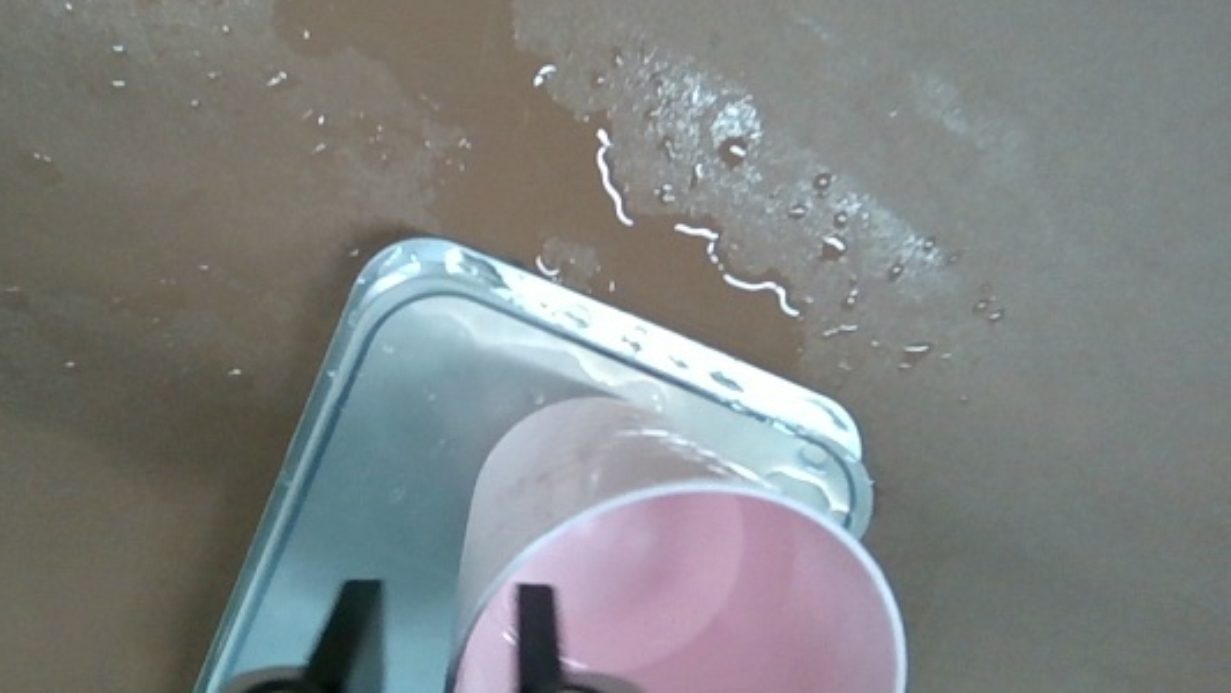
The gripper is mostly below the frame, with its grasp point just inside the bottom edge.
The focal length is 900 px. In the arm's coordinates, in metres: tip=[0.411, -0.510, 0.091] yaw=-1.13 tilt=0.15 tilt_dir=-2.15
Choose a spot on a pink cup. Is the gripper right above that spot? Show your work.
Pink cup: pixel (710, 592)
Where the gripper would land: (447, 669)
Offset right in the image: about 0.068 m
Offset up in the image: about -0.019 m (as if seen from straight overhead; perspective puts the point's pixel above the landing spot)
Image right, in the arm's axes = (cos(yaw), sin(yaw)) = (cos(-1.13), sin(-1.13)) = (0.427, -0.904)
Image up, in the arm's axes = (-sin(yaw), cos(yaw)) = (0.904, 0.427)
Move = offset right * image right + offset up * image up = 0.068 * (0.427, -0.904) + (-0.019) * (0.904, 0.427) = (0.012, -0.070) m
Goal = tip + move = (0.411, -0.510) + (0.012, -0.070) = (0.423, -0.580) m
Distance to move = sqrt(0.012^2 + (-0.070)^2) = 0.071 m
Lined up (within 0.02 m)? 0.071 >= 0.02, so no
